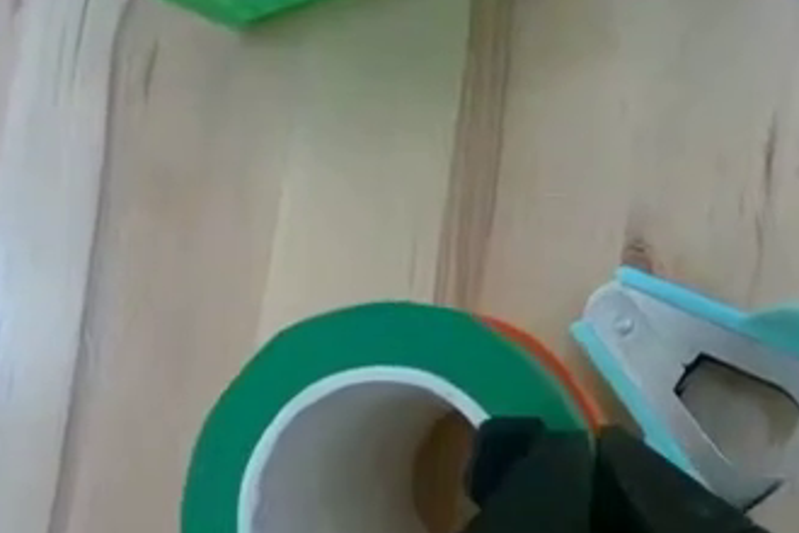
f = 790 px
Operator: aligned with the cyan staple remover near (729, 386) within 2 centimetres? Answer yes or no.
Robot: No.
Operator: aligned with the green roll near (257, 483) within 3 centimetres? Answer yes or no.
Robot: No.
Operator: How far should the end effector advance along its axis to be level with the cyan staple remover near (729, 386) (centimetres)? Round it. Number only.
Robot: 6
